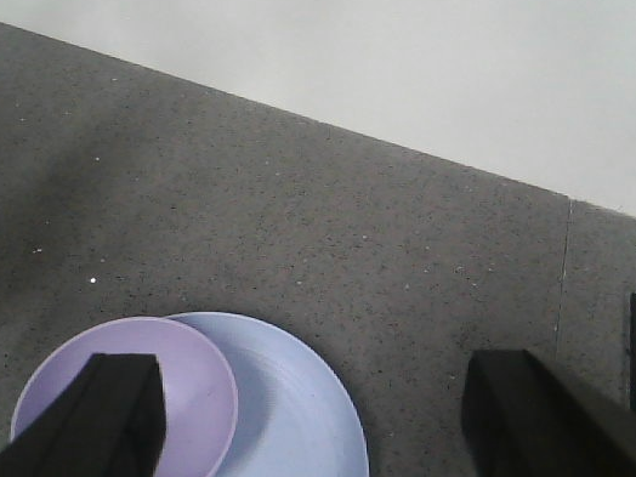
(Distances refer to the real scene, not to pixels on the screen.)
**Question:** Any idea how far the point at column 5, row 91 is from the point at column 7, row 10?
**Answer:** Somewhere around 5.1in.

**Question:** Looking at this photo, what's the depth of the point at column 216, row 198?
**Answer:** About 22.5in from the camera.

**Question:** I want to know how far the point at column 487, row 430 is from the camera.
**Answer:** It's 4.1in away.

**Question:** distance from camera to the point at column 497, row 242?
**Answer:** 22.6in, roughly.

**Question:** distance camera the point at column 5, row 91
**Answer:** Looks like 25.3in.

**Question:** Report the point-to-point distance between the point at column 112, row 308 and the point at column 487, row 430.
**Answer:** Straight line: 16.8in.

